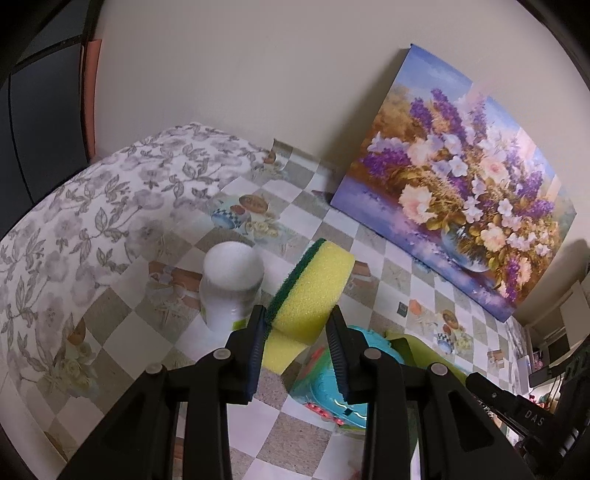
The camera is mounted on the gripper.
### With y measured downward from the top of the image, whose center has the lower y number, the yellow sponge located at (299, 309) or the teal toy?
The yellow sponge

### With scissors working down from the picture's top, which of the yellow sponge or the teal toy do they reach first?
The yellow sponge

